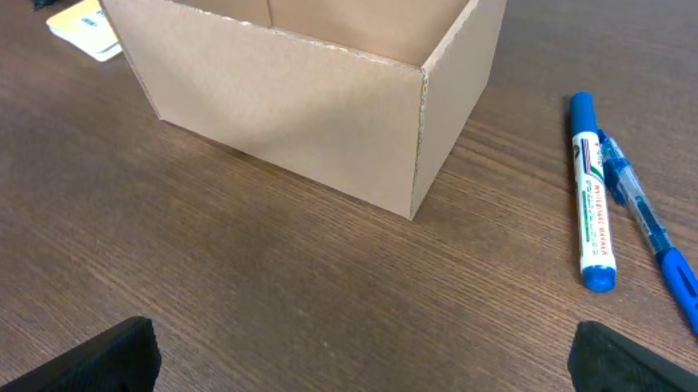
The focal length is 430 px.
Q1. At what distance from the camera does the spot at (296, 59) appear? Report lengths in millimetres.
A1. About 199 millimetres from the camera.

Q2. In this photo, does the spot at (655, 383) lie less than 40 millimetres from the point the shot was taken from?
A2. nope

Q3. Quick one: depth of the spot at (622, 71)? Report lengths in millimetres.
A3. 311 millimetres from the camera.

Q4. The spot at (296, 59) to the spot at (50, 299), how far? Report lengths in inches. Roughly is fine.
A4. 7 inches

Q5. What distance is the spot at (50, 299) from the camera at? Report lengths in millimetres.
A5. Maybe 233 millimetres.

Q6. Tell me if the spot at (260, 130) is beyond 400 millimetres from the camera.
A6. nope

